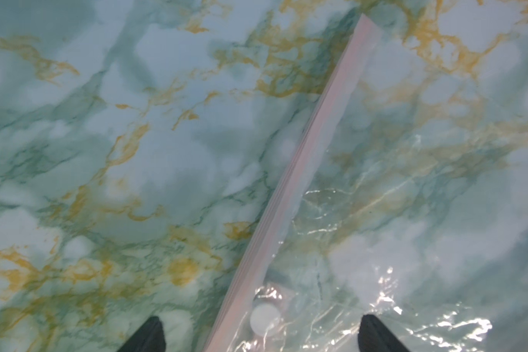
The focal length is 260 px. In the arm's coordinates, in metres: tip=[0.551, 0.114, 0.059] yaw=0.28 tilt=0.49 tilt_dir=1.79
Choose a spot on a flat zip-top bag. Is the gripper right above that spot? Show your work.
Flat zip-top bag: at (391, 257)
Where the gripper would land: (253, 292)
Offset right in the picture ≈ 0.071 m
Offset up in the picture ≈ 0.017 m
Picture right, in the arm's axes = (cos(yaw), sin(yaw)) = (cos(0.28), sin(0.28)) = (0.961, 0.276)
Picture up, in the arm's axes = (-sin(yaw), cos(yaw)) = (-0.276, 0.961)
Move = offset right × picture right + offset up × picture up = 0.071 × (0.961, 0.276) + 0.017 × (-0.276, 0.961) = (0.064, 0.036) m
Target = tip + move = (0.551, 0.114) + (0.064, 0.036) = (0.615, 0.150) m
Length of the move = √(0.064² + 0.036²) = 0.073 m
Lined up (within 0.02 m)? 0.073 ≥ 0.02, so no
